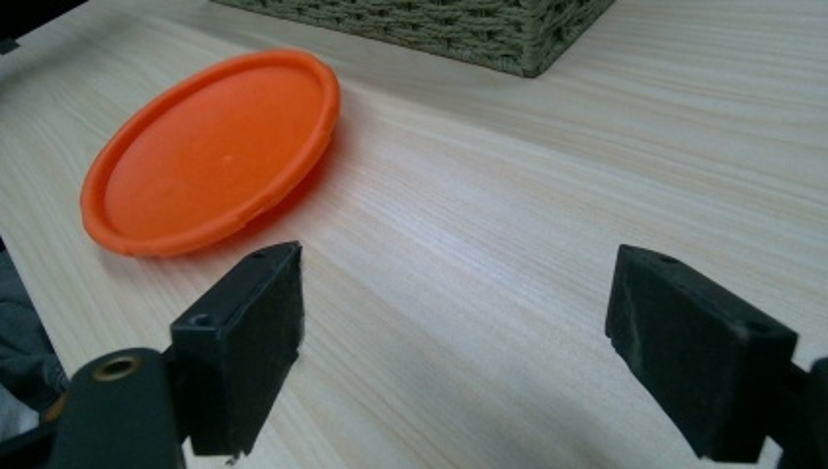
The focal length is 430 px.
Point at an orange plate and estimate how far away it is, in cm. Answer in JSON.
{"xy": [207, 157], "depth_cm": 24.4}
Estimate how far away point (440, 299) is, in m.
0.159
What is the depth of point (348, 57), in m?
0.287
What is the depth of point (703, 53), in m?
0.206
